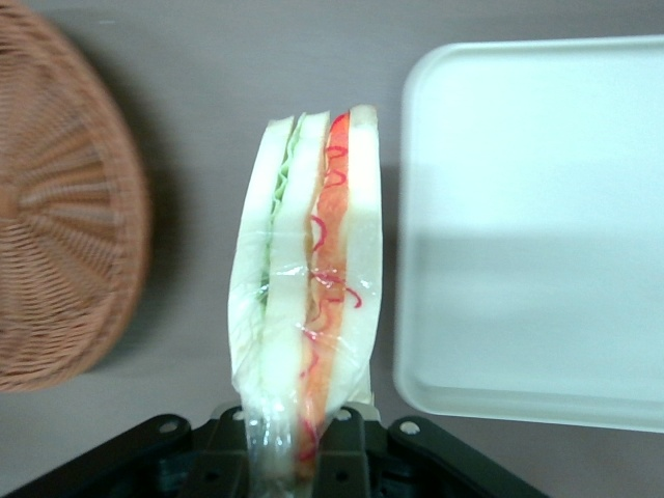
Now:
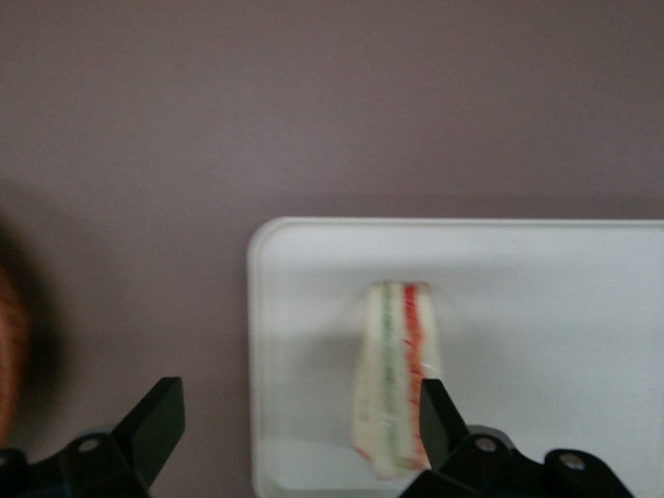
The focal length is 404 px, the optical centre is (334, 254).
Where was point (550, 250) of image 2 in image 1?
out of view
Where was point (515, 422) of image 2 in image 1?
out of view
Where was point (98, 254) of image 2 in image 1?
[230, 108]
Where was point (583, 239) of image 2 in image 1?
out of view
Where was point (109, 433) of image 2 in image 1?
on the gripper
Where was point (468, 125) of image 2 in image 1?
out of view
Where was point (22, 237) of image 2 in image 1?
[148, 89]
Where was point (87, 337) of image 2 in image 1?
[218, 207]
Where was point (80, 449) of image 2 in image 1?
on the gripper
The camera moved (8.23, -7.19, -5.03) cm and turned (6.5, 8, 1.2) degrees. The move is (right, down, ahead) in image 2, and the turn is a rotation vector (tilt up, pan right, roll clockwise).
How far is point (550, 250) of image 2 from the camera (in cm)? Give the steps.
In image 1: out of view, so can't triangulate
Depth by eye ~ 33.9 cm
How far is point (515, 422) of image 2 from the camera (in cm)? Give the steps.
In image 1: out of view, so can't triangulate
Depth by eye ~ 35.4 cm
